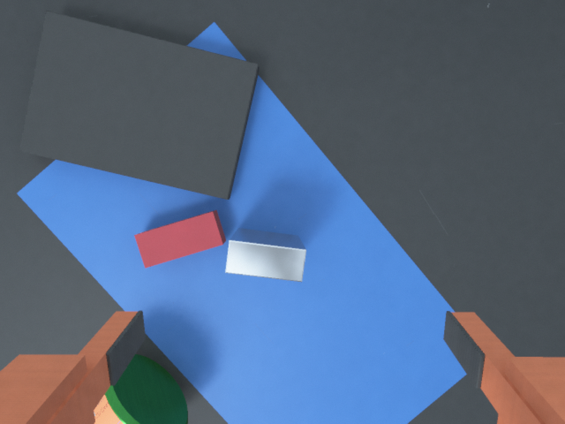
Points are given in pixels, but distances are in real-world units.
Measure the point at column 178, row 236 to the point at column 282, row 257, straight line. 10.2 cm
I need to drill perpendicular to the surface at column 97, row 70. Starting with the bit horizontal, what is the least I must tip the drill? 90 degrees
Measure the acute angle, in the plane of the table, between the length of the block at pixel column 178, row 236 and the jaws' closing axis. 16 degrees
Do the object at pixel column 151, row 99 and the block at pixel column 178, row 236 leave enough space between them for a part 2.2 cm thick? no
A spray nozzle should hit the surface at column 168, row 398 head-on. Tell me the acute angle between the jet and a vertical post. 90 degrees
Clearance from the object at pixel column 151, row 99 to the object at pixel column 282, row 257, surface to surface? 2.7 cm
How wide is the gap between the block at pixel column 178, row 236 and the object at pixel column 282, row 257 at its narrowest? 0.9 cm
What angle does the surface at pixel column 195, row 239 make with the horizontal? 0 degrees
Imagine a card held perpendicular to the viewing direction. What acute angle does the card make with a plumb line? 86 degrees
